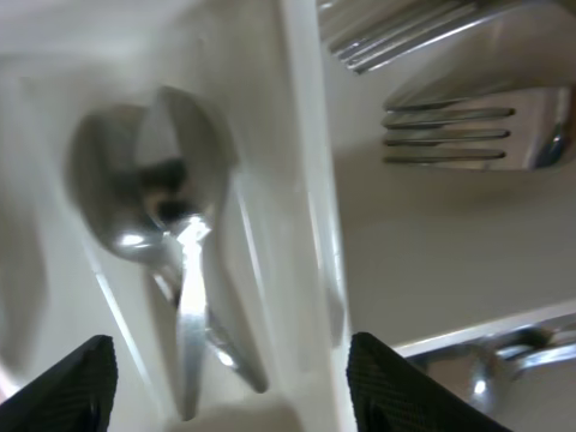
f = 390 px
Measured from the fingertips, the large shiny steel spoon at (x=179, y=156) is 0.059 m away.
